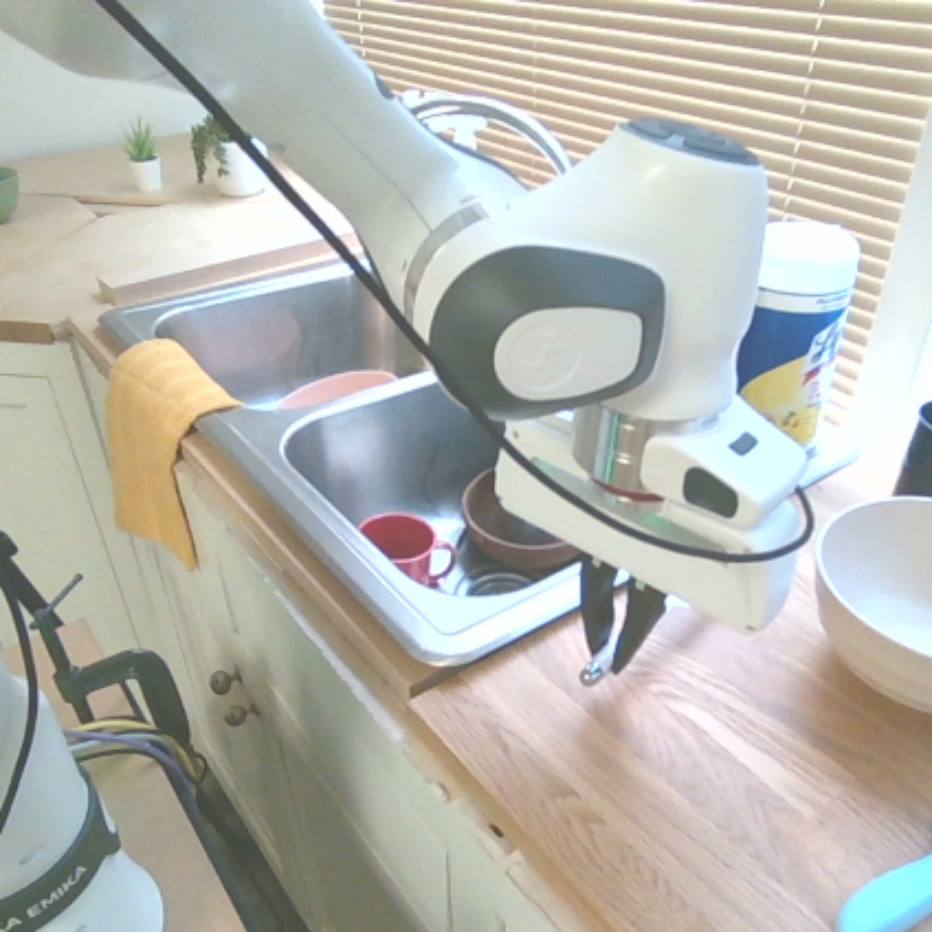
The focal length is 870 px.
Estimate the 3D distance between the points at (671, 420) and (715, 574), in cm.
9.8
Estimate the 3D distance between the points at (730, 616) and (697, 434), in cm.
11.2
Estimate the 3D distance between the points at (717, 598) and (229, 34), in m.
0.363
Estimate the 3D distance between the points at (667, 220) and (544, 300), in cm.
7.0
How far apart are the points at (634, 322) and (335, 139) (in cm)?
17.2
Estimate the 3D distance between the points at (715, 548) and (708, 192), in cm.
19.1
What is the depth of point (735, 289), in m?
0.409
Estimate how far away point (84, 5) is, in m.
0.269
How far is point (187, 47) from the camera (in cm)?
31.0
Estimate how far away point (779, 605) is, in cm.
48.7
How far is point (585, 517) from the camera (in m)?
0.538
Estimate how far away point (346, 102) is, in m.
0.411
